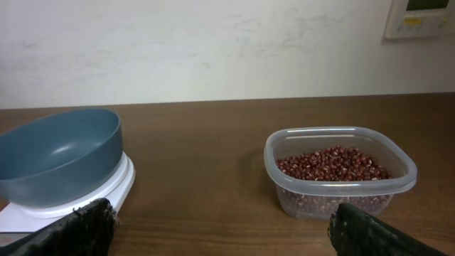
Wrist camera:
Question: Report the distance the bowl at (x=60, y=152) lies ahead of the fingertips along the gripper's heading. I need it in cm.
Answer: 24.2 centimetres

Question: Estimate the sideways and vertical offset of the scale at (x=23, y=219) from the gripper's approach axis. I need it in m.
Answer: left 0.252 metres, down 0.151 metres

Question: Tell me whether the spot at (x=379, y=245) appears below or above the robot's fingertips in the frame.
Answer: below

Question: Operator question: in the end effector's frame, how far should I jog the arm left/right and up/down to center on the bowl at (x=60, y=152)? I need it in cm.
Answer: left 26.4 centimetres, down 11.7 centimetres

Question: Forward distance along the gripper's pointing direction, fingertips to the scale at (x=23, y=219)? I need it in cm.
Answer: 13.8 centimetres

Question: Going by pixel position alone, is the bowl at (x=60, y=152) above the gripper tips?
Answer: yes

